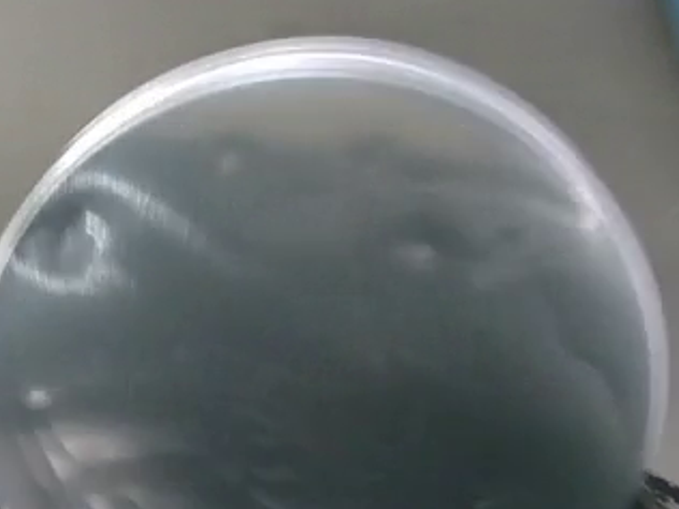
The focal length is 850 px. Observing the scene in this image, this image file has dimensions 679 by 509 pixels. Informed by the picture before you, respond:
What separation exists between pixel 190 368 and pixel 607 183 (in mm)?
133

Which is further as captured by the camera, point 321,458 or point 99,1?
point 99,1

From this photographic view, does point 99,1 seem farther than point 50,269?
Yes

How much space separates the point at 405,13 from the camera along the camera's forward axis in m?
0.187

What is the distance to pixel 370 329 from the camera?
0.322 ft

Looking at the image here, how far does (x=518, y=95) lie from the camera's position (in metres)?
0.193

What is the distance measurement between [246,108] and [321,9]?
0.328 ft

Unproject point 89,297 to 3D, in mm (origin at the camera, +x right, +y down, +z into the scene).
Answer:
(-29, 5, 96)

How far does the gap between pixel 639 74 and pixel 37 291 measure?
148 millimetres

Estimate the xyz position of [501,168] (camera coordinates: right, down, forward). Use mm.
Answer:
(18, -10, 96)

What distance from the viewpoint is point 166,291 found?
9.6 cm

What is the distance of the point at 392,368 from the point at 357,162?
0.025 meters

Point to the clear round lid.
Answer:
(312, 404)

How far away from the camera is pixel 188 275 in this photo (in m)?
0.096

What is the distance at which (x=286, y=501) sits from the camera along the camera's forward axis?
10.4cm

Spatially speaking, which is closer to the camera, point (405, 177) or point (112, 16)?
point (405, 177)

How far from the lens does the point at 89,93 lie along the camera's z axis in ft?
0.616

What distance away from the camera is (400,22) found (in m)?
0.187
